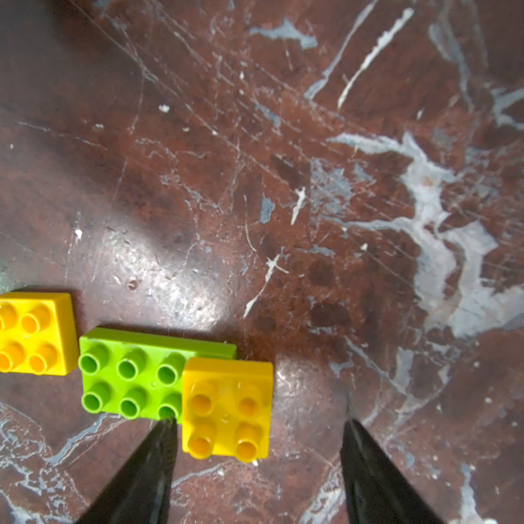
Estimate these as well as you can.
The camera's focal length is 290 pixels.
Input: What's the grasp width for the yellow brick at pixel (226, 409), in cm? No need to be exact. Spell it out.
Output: Three centimetres
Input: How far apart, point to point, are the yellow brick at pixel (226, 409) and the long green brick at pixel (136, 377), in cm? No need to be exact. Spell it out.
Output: Four centimetres
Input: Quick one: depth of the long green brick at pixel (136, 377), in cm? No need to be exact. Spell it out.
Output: Twelve centimetres
